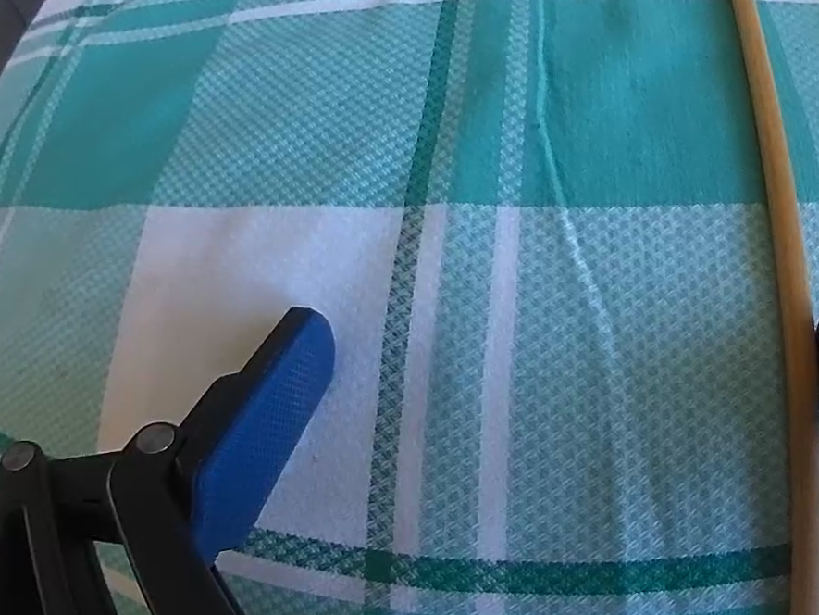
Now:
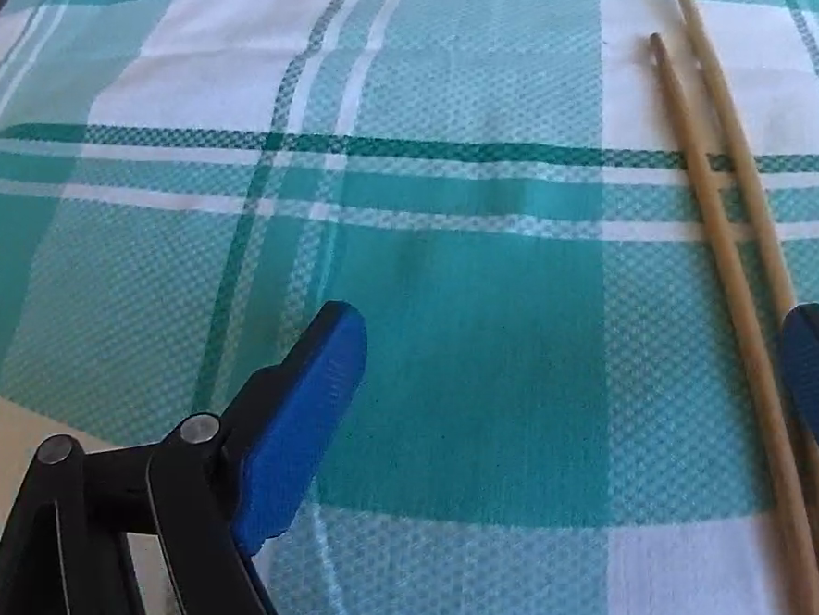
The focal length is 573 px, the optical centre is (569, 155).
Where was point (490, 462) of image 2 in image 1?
[721, 153]
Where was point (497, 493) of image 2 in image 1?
[732, 178]
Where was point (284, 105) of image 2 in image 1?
out of view
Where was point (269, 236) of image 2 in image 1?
[479, 9]
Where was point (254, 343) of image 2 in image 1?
[482, 86]
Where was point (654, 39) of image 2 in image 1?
out of view
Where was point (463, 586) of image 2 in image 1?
[718, 266]
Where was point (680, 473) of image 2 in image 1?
out of view
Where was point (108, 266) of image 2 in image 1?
[299, 59]
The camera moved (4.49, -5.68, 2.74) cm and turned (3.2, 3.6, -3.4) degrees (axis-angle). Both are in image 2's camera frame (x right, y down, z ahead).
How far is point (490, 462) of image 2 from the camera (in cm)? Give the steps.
Match in image 1: (721, 153)
Lens distortion: too large to triangulate
Depth ≈ 11.0 cm
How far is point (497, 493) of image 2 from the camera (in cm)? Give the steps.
Match in image 1: (732, 178)
Lens distortion: too large to triangulate
Depth ≈ 10.6 cm
